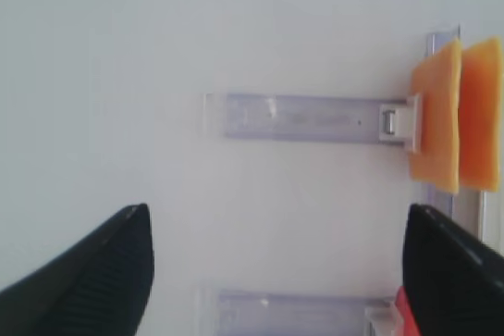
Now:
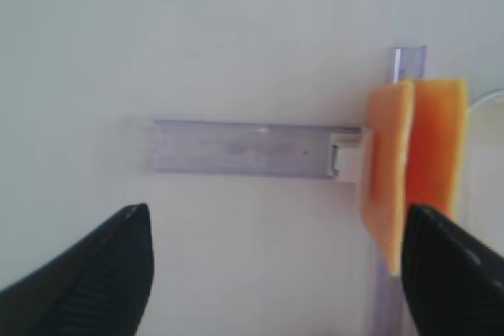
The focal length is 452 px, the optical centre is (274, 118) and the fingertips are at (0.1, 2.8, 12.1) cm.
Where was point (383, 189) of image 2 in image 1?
[436, 140]
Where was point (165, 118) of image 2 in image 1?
[234, 93]
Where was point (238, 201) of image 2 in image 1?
[301, 164]
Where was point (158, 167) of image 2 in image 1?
[230, 134]
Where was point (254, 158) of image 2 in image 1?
[315, 127]
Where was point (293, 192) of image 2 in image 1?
[349, 156]
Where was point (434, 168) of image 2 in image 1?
[479, 116]
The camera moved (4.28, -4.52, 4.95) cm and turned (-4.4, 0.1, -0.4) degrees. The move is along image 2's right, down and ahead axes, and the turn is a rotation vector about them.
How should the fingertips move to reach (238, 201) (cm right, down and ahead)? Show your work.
In image 1: (301, 164)
Lens distortion: small
With the camera's turn undone = (301, 164) rotated by (4.4, -0.1, 0.4) degrees = (300, 129)
Shift in y = 129 - 201 = -72 px
Pixels from centre = 129 - 118 = 11 px
Depth = (focal length × move down - pixels from centre × move ahead) / shift = (452 × (-4.52) - 11 × 4.95) / (-72) = (-2043.04 - 54.45) / (-72) = -2097.49 / (-72) = 29.1 cm
Right of the camera = (x - centre x) × depth / focal length = (238 - 274) × 29.1 / 452 = -2.3 cm
Down from the camera = (y - centre y) × depth / focal length = (201 - 118) × 29.1 / 452 = 5.3 cm
Offset = (right, down, depth) - fingertips = (-2.3, 5.3, 29.1) - (0.1, 2.8, 12.1) = (-2.4, 2.5, 17.0) cm
Between the fingers? no
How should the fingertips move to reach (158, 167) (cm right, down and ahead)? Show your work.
In image 1: (230, 134)
Lens distortion: small
With the camera's turn undone = (230, 134) rotated by (4.4, -0.1, 0.4) degrees = (229, 99)
Shift in x = 229 - 158 = 71 px
Pixels from centre = 229 - 274 = -45 px
Depth = (focal length × move right - pixels from centre × move ahead) / shift = (452 × 4.28 - (-45) × 4.95) / 71 = (1934.56 - (-222.75)) / 71 = 2157.31 / 71 = 30.4 cm
Right of the camera = (x - centre x) × depth / focal length = (158 - 274) × 30.4 / 452 = -7.8 cm
Down from the camera = (y - centre y) × depth / focal length = (167 - 118) × 30.4 / 452 = 3.3 cm
Offset = (right, down, depth) - fingertips = (-7.8, 3.3, 30.4) - (0.1, 2.8, 12.1) = (-7.9, 0.5, 18.3) cm
Between the fingers? no
